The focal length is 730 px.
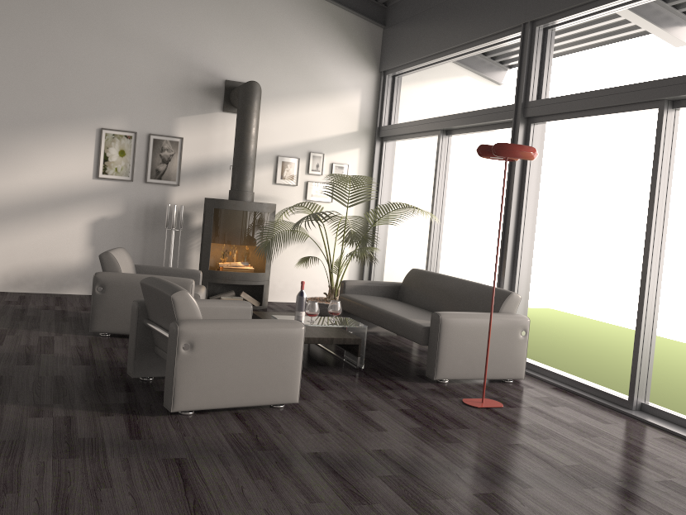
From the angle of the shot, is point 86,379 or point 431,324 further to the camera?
point 431,324

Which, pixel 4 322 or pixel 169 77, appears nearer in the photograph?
pixel 4 322

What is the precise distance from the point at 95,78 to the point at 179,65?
97 centimetres

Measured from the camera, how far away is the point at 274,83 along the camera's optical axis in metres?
9.02

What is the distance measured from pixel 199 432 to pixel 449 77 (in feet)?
23.6

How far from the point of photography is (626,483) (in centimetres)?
377

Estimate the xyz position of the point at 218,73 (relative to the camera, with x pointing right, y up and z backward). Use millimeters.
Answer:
(-1498, 2221, -8755)

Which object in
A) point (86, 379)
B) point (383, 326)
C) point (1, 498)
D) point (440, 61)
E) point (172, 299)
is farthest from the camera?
point (440, 61)

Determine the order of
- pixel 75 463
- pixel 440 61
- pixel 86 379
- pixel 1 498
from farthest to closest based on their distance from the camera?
pixel 440 61 > pixel 86 379 > pixel 75 463 > pixel 1 498

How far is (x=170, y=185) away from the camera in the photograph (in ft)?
28.5

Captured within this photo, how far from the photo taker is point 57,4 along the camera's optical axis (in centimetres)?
804

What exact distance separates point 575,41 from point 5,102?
6551 millimetres

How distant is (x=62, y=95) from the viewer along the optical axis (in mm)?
8158

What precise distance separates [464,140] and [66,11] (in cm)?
529

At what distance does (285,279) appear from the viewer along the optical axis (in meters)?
9.32

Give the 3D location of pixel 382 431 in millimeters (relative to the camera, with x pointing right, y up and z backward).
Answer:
(227, -1005, -4264)

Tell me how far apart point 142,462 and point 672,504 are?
8.26ft

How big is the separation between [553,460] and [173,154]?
6052 millimetres

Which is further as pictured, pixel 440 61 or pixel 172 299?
pixel 440 61

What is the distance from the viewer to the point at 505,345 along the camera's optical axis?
5.76 meters

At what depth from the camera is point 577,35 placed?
8.41 meters

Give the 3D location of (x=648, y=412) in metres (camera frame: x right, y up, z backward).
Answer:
(2.15, -1.09, -5.19)

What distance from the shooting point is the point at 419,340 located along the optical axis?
5679 mm
